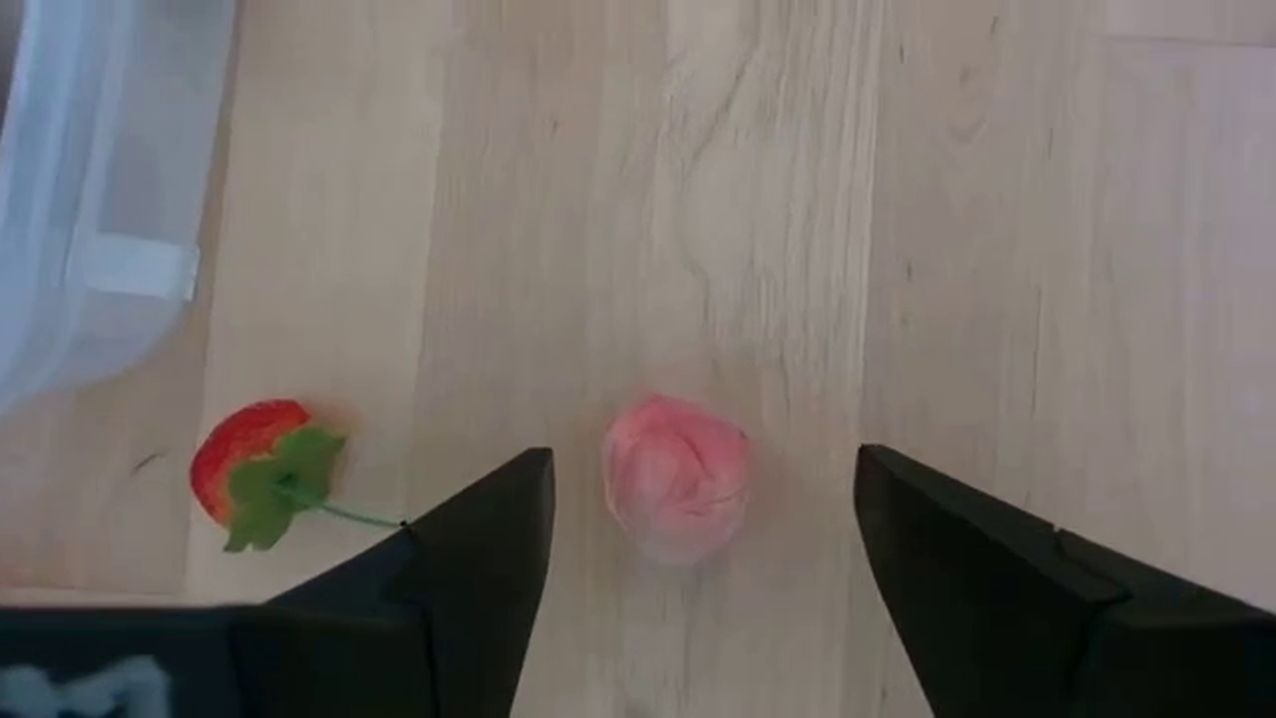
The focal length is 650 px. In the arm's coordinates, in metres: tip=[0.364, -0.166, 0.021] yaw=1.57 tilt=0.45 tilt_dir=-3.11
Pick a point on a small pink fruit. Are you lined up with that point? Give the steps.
Small pink fruit: pixel (676, 475)
Going straight down, the gripper lands at: (698, 471)
Gap right in the image ≈ -0.004 m
Gap up in the image ≈ -0.001 m
Image right, in the arm's axes = (cos(yaw), sin(yaw)) = (cos(1.57), sin(1.57)) = (0.001, 1.000)
Image up, in the arm's axes = (-sin(yaw), cos(yaw)) = (-1.000, 0.001)
Move = gap right × image right + gap up × image up = -0.004 × (0.001, 1.000) + (-0.001) × (-1.000, 0.001) = (0.001, -0.004) m
Goal = tip + move = (0.364, -0.166) + (0.001, -0.004) = (0.365, -0.170) m
Length of the move = √(0.001² + (-0.004)²) = 0.004 m
Lined up (within 0.02 m)? 0.004 < 0.02, so yes
